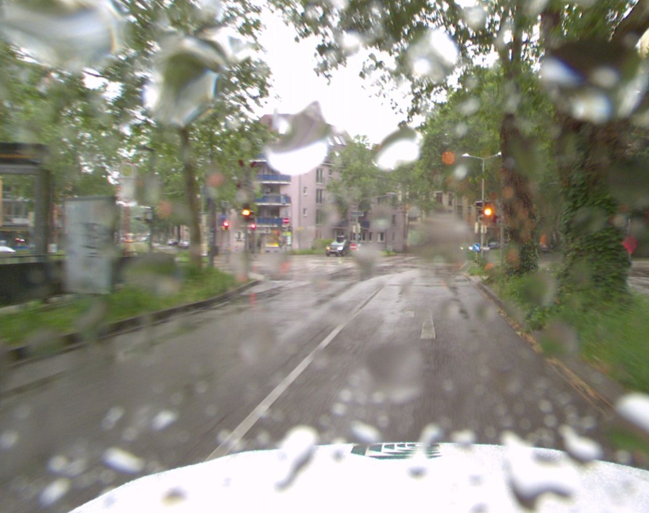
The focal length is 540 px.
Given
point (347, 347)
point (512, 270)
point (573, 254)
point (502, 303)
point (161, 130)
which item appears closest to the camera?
point (347, 347)

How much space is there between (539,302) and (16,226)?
73473mm

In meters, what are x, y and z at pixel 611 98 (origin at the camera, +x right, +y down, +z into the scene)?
(4.53, -2.45, 7.91)

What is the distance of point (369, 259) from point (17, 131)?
84.5 feet

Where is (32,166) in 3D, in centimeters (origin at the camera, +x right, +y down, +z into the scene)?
(-574, -180, 1159)

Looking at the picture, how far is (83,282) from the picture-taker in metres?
11.2

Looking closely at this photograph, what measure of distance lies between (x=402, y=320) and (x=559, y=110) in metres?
4.94

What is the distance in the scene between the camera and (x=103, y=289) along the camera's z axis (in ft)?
35.3

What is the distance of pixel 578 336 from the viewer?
7304 millimetres

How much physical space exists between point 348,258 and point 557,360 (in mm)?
38681

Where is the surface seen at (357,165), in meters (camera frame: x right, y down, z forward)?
(4.49, -11.14, 66.64)

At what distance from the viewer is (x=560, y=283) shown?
898cm

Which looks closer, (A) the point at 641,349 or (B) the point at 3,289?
(A) the point at 641,349

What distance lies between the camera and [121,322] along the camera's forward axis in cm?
1032

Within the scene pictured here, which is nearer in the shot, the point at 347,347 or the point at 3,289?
the point at 347,347

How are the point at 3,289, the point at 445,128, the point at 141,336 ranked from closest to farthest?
the point at 3,289 → the point at 141,336 → the point at 445,128

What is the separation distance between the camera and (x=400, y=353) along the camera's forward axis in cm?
750

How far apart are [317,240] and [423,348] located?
192 ft

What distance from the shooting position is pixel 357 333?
9174 mm

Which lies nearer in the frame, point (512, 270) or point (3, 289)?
point (3, 289)

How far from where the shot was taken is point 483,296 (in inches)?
576

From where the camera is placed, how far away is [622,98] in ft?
26.8

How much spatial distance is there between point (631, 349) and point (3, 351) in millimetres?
7714
